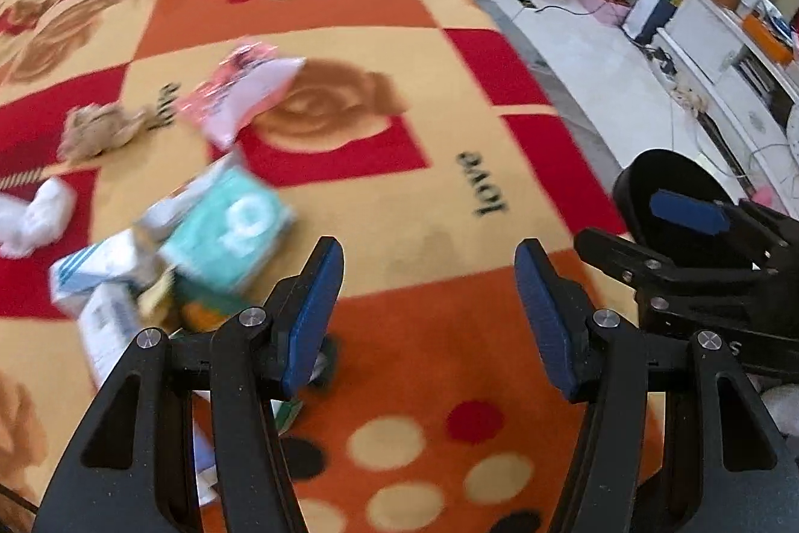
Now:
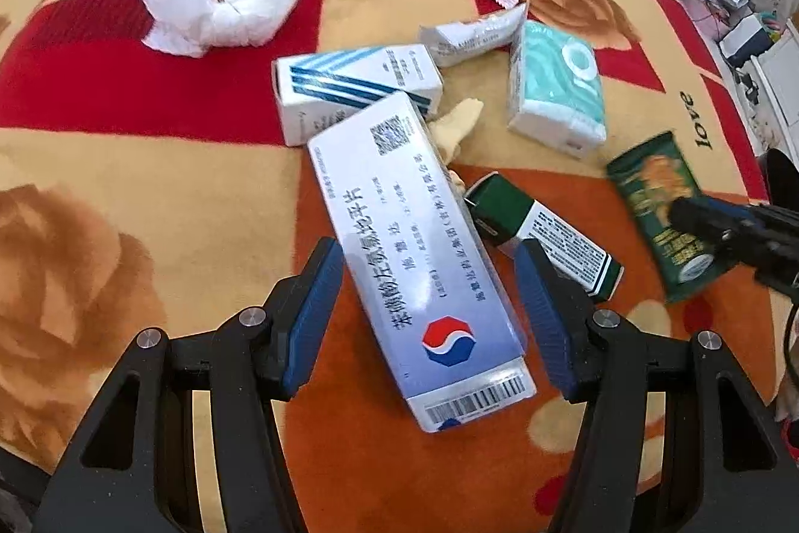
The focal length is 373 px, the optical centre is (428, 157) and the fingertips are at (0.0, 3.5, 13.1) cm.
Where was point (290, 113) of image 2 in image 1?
[61, 304]
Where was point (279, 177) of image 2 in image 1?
[72, 341]
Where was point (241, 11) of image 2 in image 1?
[35, 224]
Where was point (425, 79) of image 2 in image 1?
[124, 265]
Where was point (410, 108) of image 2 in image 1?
[108, 295]
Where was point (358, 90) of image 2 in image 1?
[87, 283]
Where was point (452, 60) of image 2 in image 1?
[165, 231]
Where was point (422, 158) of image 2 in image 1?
[115, 333]
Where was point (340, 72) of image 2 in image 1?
[79, 270]
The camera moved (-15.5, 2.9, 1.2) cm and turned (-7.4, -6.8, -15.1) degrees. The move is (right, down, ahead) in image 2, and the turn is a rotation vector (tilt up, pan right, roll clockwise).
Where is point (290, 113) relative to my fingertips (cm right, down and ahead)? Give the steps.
Same point in image 1: (61, 304)
Lens distortion: too large to triangulate
Estimated depth ≈ 14.1 cm
Right of the camera ≈ -5.5 cm
Down from the camera ≈ -1.8 cm
Offset = (right, down, depth) - fingertips = (-5.5, -1.8, 14.1) - (0.0, 3.5, 13.1) = (-5.5, -5.3, 1.0) cm
Would the fingertips close on that exact spot? no
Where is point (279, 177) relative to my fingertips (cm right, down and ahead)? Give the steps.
Same point in image 1: (72, 341)
Lens distortion: too large to triangulate
Estimated depth ≈ 15.1 cm
Right of the camera ≈ -6.4 cm
Down from the camera ≈ 0.8 cm
Offset = (right, down, depth) - fingertips = (-6.4, 0.8, 15.1) - (0.0, 3.5, 13.1) = (-6.4, -2.7, 2.0) cm
Would the fingertips close on that exact spot? no
